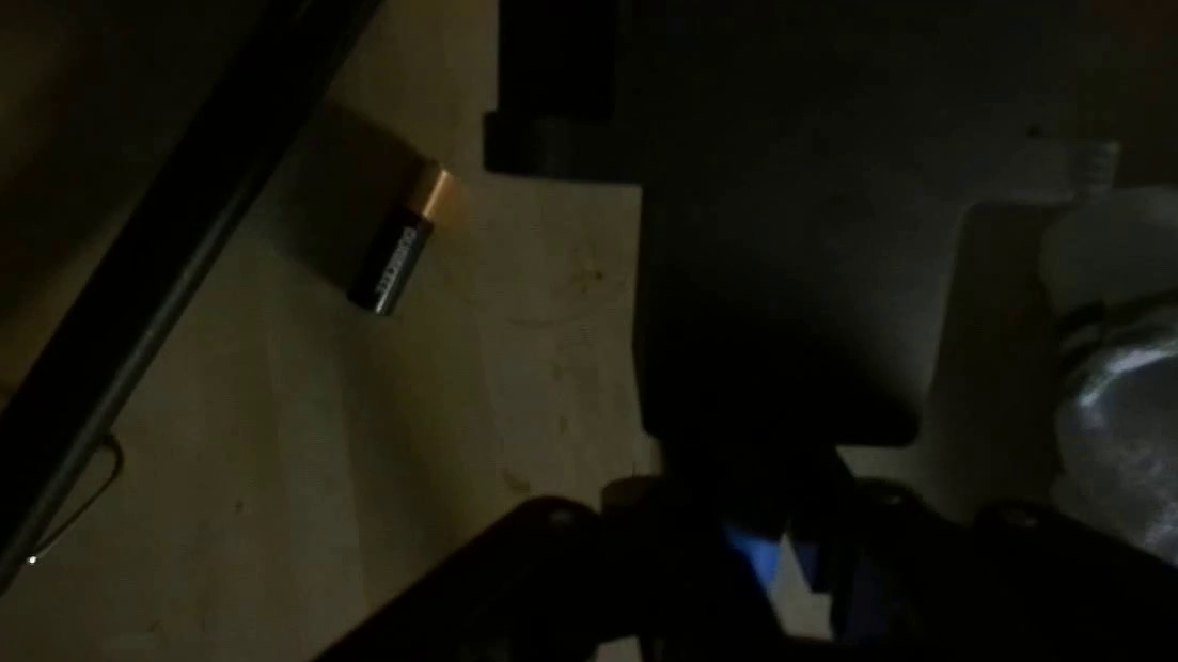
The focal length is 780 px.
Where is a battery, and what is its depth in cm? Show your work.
Pixel: (407, 225)
Opposite edges: (367, 309), (437, 162)
Size in the image = sqrt((437 - 367)^2 + (309 - 162)^2) = 163 px
Real size: about 4.9 cm
Distance from the camera = focal length * real size / size in the image = 780 * 4.9 / 163 = 23.4 cm
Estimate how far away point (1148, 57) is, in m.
0.209
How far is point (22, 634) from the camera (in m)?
0.252
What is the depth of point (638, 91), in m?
0.105
